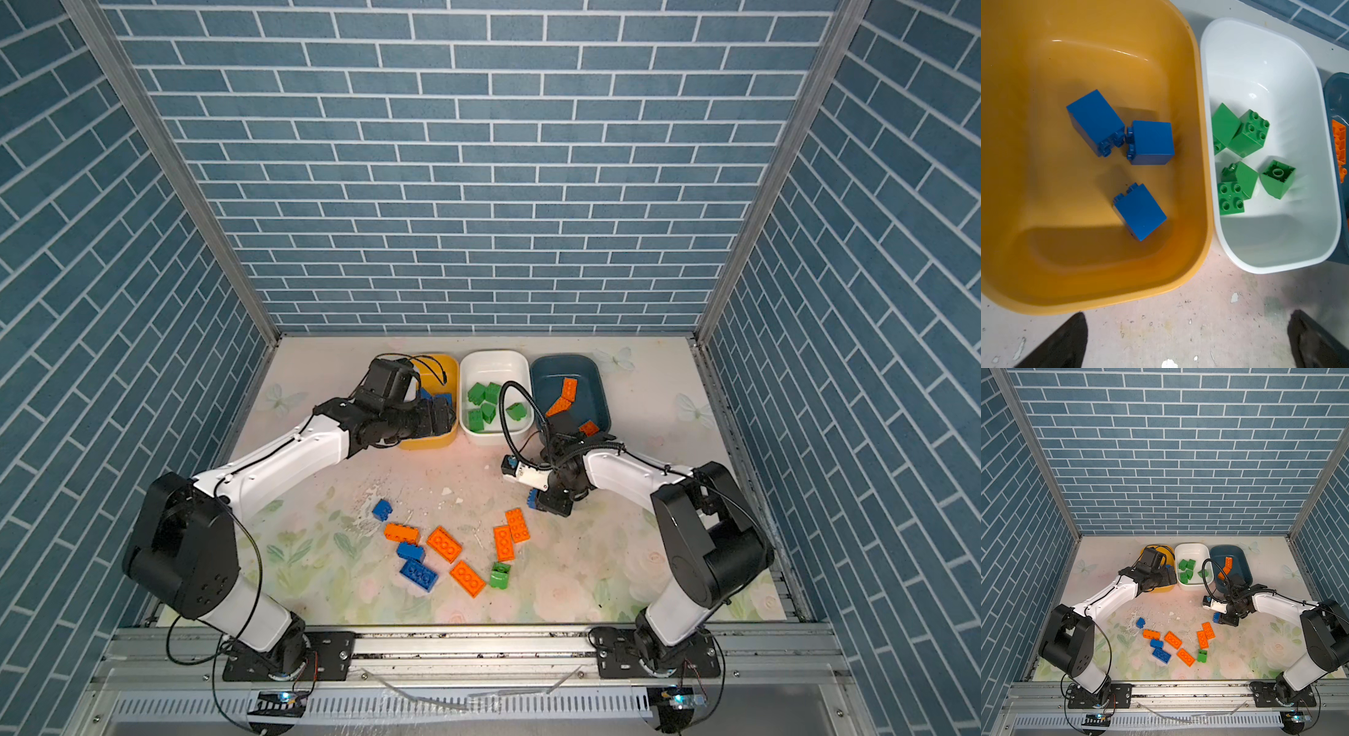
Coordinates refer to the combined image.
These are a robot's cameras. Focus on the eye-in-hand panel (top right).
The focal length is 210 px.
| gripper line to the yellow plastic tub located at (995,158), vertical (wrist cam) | Up by 46 millimetres. |
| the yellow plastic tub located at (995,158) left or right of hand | Left. |
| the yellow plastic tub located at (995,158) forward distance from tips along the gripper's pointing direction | 85 millimetres. |
